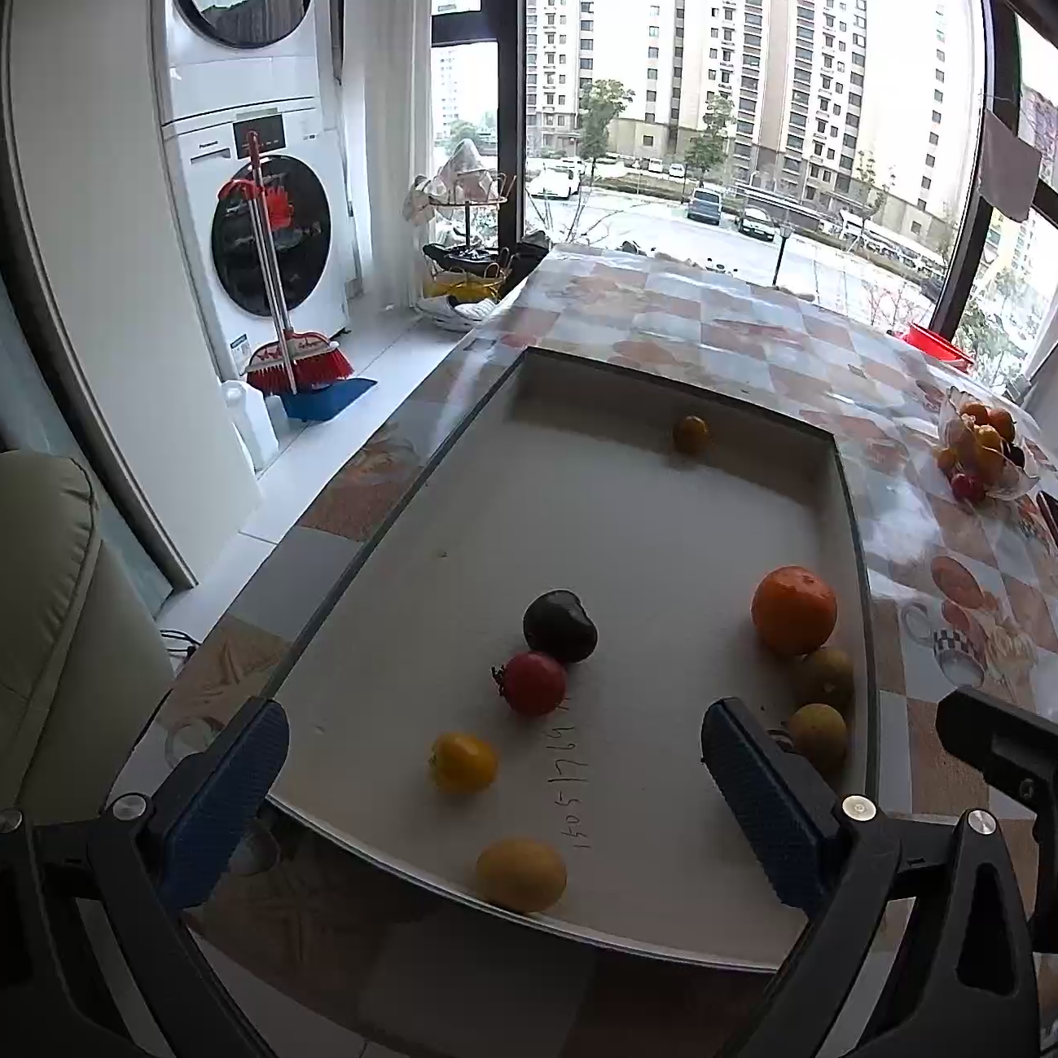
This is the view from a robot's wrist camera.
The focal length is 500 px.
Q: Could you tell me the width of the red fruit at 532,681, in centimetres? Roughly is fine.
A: 2 cm
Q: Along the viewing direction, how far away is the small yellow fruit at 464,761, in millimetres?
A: 143 mm
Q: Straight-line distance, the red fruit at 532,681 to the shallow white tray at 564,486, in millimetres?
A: 121 mm
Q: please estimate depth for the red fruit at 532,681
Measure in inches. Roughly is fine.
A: 6 in
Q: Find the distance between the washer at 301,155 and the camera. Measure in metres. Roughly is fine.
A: 0.99 m
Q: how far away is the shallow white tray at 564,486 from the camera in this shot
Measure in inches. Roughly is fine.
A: 10 in
